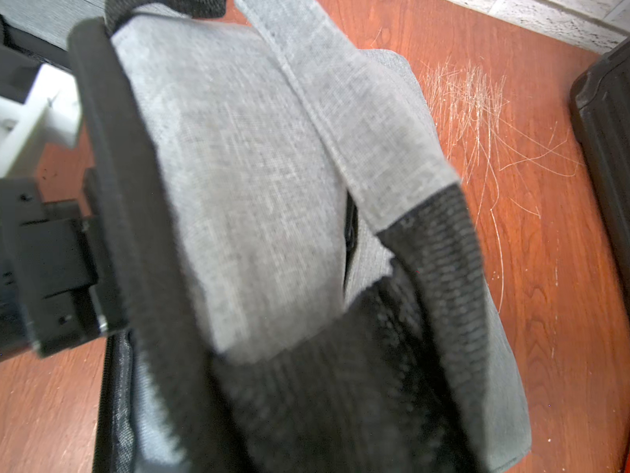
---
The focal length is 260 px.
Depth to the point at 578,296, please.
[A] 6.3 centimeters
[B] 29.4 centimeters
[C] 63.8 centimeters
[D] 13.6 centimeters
B
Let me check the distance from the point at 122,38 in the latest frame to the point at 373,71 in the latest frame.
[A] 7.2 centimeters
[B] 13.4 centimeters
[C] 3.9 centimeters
A
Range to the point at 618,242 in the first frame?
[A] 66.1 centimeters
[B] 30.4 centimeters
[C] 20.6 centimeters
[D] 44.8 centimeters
B
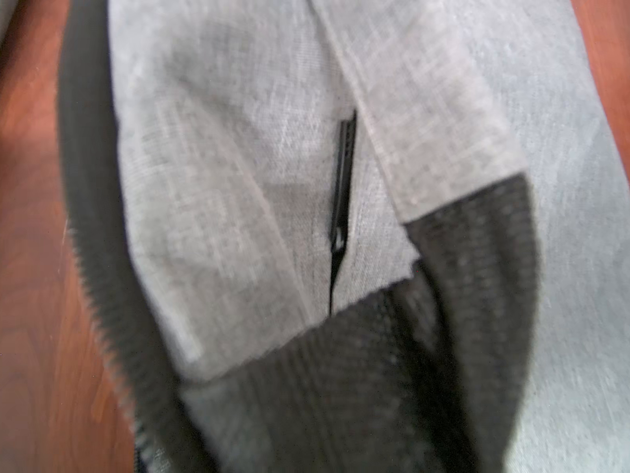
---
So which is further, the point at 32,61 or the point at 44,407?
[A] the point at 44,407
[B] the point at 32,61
B
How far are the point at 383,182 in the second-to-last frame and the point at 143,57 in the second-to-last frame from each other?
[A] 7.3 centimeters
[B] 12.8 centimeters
A
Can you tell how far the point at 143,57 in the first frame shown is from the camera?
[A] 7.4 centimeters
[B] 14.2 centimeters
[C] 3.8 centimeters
A
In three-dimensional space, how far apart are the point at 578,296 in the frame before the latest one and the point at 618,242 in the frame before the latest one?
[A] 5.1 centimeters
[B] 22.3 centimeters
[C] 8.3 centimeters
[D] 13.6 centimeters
C
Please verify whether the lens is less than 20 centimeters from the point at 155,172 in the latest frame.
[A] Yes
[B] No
A
